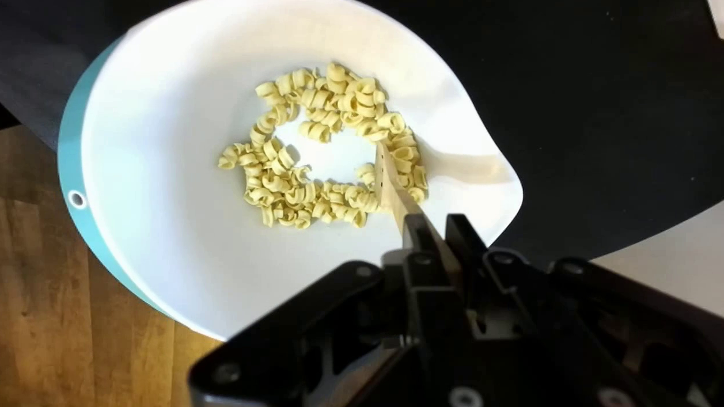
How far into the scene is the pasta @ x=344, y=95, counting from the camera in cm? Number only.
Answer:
36.1
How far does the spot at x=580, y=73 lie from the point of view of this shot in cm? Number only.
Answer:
41.3
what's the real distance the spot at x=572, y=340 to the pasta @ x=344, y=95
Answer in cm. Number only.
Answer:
30.7
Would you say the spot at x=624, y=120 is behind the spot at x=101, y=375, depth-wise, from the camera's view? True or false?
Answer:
False.
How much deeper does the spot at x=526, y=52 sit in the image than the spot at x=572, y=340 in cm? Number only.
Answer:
32.4
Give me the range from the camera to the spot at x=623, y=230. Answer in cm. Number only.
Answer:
46.4
